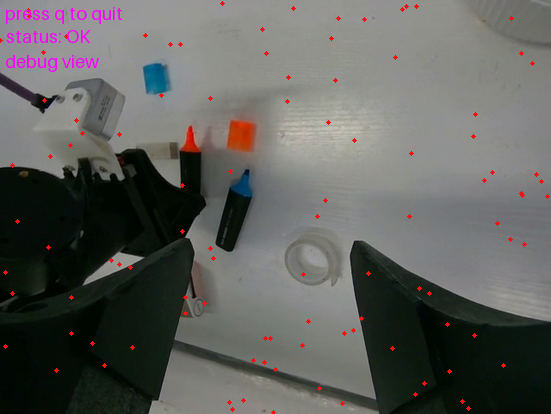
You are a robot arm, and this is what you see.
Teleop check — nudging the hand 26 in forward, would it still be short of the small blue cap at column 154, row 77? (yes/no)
No.

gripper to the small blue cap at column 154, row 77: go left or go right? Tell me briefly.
Left!

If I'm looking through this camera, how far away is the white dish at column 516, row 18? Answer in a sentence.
It's about 8.8 in away.

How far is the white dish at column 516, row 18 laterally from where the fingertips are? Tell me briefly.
From here, 6.3 in to the right.

